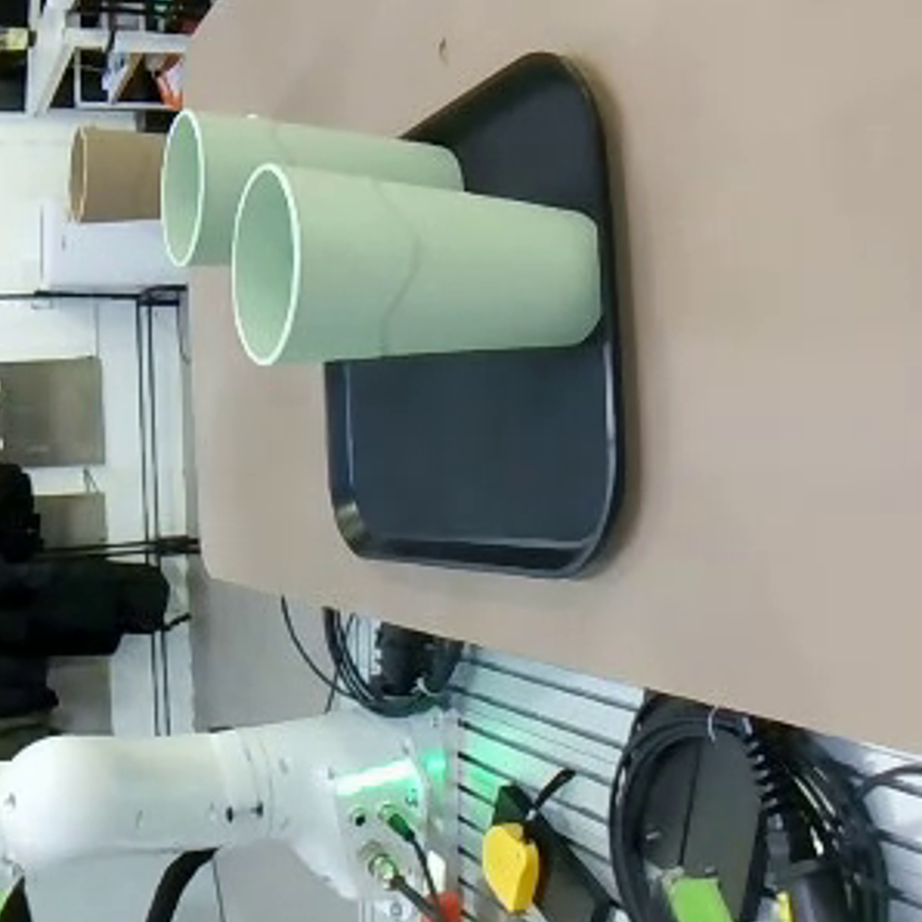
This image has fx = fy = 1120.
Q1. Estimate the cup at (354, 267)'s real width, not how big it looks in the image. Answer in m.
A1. 0.074

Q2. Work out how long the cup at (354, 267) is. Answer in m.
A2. 0.169

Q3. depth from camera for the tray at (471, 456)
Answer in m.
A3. 0.634

